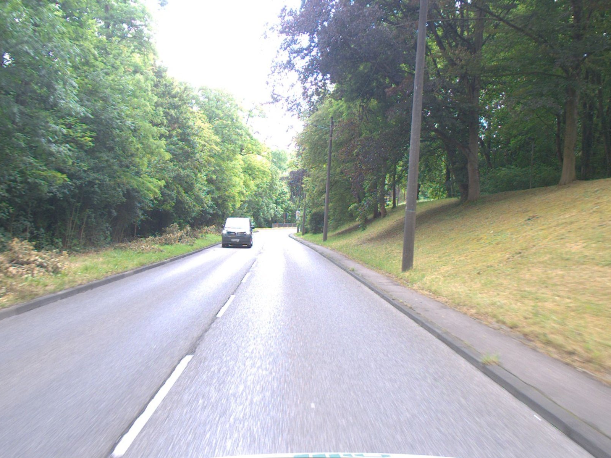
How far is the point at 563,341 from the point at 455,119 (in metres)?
28.3

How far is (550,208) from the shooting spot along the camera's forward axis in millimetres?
21612

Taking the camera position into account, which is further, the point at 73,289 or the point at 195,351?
the point at 73,289

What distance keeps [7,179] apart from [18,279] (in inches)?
274

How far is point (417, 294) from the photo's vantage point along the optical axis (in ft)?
44.7

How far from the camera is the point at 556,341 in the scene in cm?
784

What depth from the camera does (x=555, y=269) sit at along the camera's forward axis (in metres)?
12.9

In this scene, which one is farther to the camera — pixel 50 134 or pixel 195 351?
pixel 50 134

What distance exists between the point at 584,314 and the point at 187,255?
21.9m

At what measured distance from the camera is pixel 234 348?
7.71m

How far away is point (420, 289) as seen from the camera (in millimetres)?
14573

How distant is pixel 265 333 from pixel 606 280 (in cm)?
599

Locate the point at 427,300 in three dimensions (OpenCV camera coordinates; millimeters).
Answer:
(2452, 1373, 12410)

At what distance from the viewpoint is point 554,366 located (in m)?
6.48

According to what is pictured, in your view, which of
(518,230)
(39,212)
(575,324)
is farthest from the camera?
(39,212)

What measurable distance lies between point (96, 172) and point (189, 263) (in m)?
4.67

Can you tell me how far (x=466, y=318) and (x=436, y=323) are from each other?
0.92 meters

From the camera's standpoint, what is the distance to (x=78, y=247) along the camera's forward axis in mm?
23001

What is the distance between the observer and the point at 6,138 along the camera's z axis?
1685 centimetres

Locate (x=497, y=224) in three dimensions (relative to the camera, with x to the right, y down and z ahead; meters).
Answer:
(7.09, -0.14, 22.74)

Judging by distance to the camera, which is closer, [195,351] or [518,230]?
[195,351]

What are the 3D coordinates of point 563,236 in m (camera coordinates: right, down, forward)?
(6.68, 0.17, 15.94)

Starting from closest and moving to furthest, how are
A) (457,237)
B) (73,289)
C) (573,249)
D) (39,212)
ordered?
(73,289) < (573,249) < (39,212) < (457,237)
